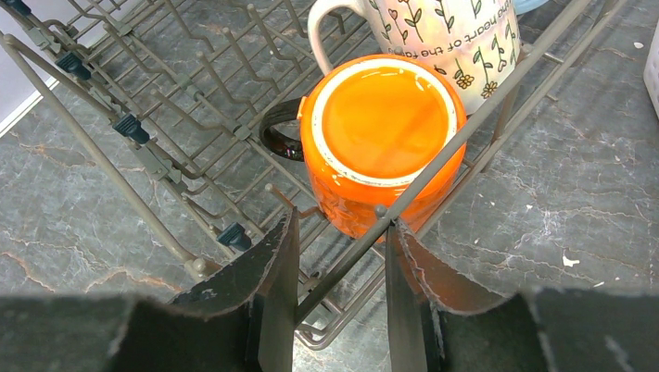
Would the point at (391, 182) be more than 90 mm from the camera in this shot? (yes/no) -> Yes
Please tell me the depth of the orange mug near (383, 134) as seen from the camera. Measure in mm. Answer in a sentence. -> From the viewpoint of this photo, the orange mug near (383, 134) is 196 mm away.
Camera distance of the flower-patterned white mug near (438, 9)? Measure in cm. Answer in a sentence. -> The distance between the lens and the flower-patterned white mug near (438, 9) is 21.5 cm.
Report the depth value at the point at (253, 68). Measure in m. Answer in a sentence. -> The distance between the lens and the point at (253, 68) is 0.390 m.
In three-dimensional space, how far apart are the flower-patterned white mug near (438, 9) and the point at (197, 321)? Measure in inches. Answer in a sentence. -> Measured point to point, the flower-patterned white mug near (438, 9) and the point at (197, 321) are 8.5 in apart.
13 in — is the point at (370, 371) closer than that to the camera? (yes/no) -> Yes
